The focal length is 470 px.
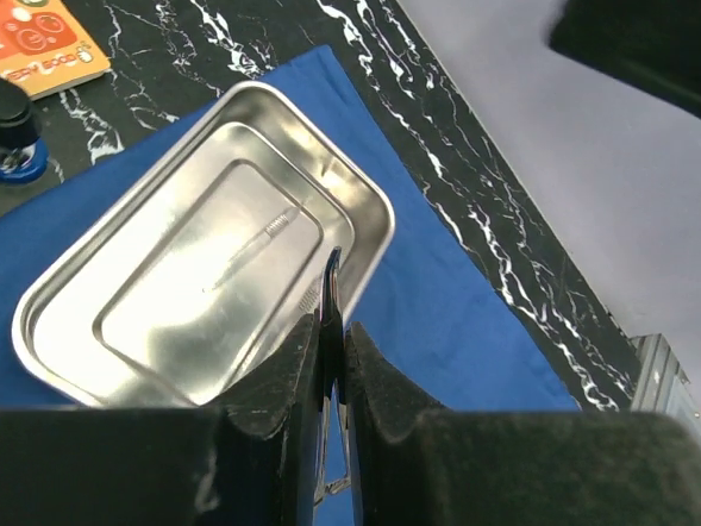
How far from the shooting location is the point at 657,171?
1.765 ft

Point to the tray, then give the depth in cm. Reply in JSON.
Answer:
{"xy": [167, 336], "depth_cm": 29.4}

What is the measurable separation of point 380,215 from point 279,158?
0.094m

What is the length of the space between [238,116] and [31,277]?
0.181 meters

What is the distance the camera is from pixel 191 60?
14.16 inches

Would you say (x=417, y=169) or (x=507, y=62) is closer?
(x=417, y=169)

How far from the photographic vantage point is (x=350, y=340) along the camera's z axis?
116 millimetres

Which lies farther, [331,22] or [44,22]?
[331,22]

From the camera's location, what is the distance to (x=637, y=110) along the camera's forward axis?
1.674 feet

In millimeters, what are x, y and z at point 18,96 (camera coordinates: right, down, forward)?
(-169, -85, 231)

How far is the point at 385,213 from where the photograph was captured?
373mm

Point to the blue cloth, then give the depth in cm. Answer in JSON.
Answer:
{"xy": [443, 300], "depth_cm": 43.8}

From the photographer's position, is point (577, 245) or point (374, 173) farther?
point (577, 245)

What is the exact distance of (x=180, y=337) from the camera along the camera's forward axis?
0.981ft

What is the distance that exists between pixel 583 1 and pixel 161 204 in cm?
29.0

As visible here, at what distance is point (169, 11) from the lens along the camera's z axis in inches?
14.13

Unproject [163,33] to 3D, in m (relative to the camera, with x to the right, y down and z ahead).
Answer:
(-0.143, -0.175, 0.351)

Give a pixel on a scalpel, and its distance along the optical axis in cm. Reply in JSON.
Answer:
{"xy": [256, 240], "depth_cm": 34.7}

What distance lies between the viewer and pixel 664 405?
2.132ft

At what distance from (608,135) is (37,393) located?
0.594 metres
